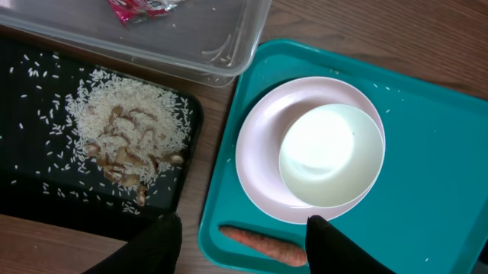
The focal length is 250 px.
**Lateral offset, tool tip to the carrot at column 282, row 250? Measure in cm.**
Right 5.0 centimeters

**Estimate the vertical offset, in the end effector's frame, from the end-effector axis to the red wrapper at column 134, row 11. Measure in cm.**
Up 7.8 centimeters

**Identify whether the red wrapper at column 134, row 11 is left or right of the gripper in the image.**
Left

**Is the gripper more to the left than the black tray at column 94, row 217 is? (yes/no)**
No

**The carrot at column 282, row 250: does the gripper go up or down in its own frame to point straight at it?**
Down

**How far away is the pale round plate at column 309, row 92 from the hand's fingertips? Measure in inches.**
9.0 inches

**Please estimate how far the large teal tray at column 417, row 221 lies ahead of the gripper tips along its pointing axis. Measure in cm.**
19.8 centimeters

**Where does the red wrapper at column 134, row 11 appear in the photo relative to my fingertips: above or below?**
Above

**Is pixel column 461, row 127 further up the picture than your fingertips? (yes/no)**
Yes

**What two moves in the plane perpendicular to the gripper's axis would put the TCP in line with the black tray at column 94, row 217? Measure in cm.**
Left 19.2 centimeters, down 15.7 centimeters

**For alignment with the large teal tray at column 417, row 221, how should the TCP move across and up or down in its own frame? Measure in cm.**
Right 25.3 centimeters, down 19.7 centimeters

